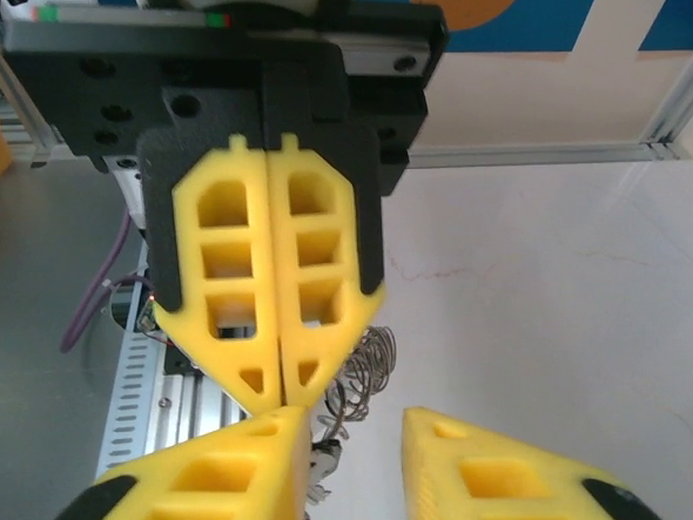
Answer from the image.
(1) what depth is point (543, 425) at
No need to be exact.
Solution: It's 46 cm away.
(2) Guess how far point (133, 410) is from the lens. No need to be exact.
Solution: Close to 45 cm.
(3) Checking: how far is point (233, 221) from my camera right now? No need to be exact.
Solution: Close to 11 cm.
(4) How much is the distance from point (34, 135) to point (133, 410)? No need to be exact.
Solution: It's about 46 cm.
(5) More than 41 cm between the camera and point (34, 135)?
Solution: Yes.
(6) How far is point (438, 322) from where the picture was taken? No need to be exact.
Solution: 53 cm.
